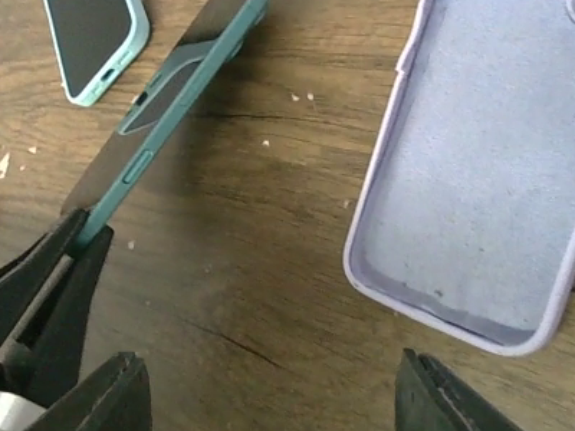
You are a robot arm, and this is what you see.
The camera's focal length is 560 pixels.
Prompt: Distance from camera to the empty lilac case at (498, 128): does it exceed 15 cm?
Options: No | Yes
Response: Yes

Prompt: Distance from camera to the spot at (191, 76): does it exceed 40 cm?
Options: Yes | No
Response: No

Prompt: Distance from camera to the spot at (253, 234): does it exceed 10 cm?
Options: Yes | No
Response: Yes

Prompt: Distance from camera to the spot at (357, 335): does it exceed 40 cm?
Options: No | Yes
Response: No

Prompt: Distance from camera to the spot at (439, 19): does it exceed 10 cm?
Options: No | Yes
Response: Yes

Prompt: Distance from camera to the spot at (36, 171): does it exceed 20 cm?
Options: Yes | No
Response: Yes

